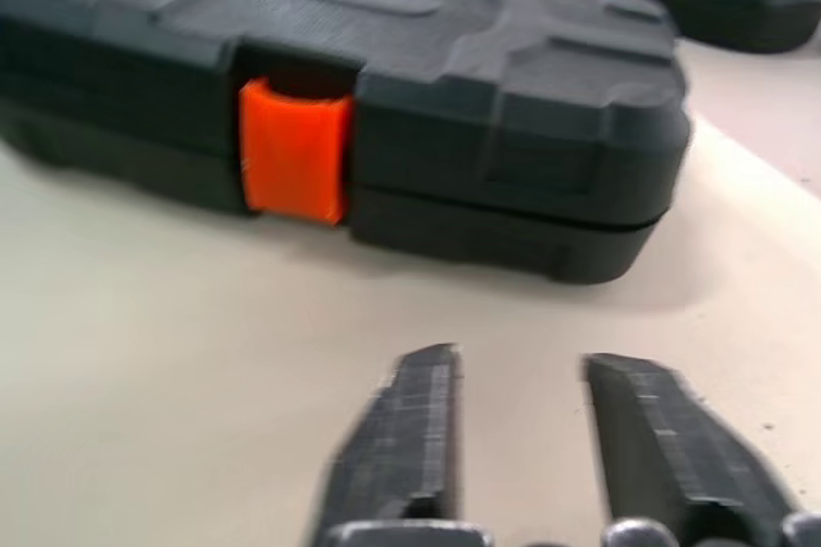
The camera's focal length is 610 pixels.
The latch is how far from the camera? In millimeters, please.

170

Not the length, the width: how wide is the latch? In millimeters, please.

31

